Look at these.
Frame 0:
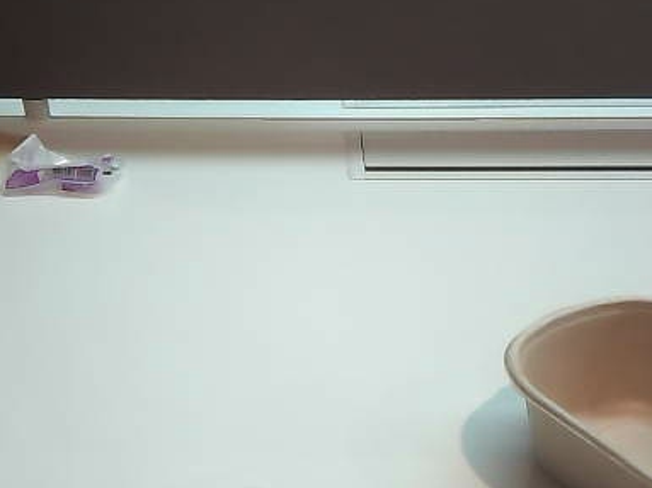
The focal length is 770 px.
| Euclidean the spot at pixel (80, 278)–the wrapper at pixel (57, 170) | 0.162 m. |
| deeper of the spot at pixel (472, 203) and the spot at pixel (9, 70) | The spot at pixel (9, 70). |
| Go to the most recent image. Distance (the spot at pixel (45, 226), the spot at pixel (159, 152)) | 0.160 m. |
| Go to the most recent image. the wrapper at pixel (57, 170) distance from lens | 0.602 m. |
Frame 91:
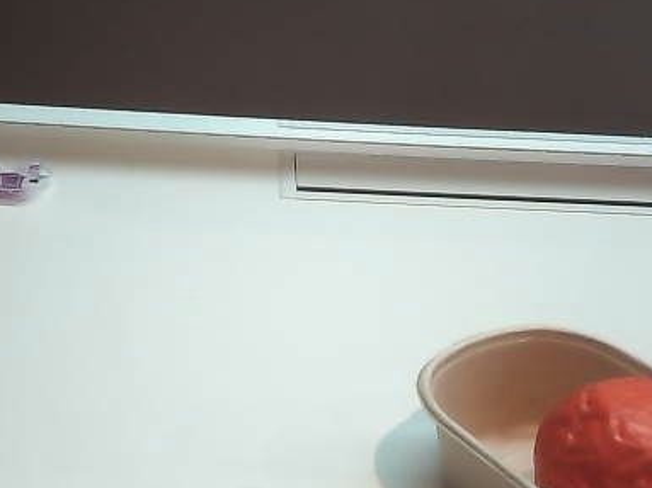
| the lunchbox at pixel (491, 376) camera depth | 0.363 m. |
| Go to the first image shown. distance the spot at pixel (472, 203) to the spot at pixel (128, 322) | 0.275 m. |
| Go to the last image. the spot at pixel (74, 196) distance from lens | 0.596 m. |
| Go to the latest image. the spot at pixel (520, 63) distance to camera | 0.723 m. |
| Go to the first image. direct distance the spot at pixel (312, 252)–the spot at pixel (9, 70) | 0.397 m. |
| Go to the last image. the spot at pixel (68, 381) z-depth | 0.385 m. |
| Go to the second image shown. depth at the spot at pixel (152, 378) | 0.394 m. |
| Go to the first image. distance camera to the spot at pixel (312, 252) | 0.506 m. |
